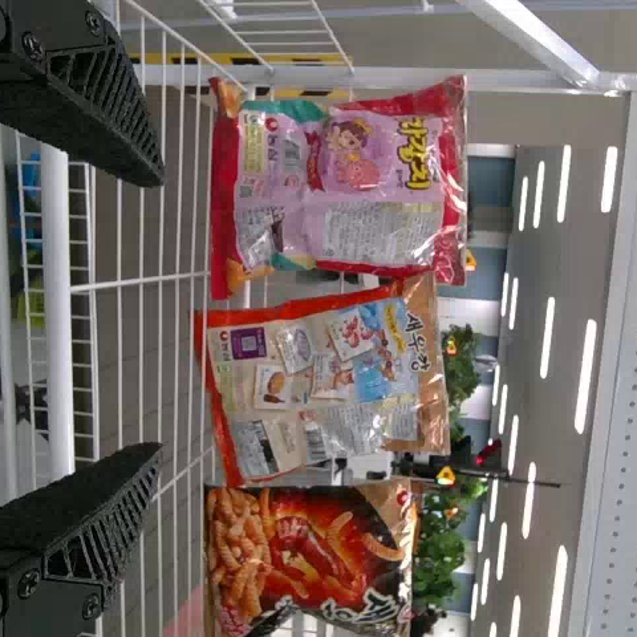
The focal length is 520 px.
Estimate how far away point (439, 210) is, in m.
0.441
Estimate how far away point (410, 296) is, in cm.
45.4
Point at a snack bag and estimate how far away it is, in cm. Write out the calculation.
Pixel: (321, 551)
Edges: (207, 558), (410, 558)
Span in the image = 410 − 207 = 203 px
Physical span ≈ 18.5 cm
Depth = focal length × physical span ÷ span in the image = 520 × 18.5 ÷ 203 = 47.4 cm
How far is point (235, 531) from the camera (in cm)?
46.9
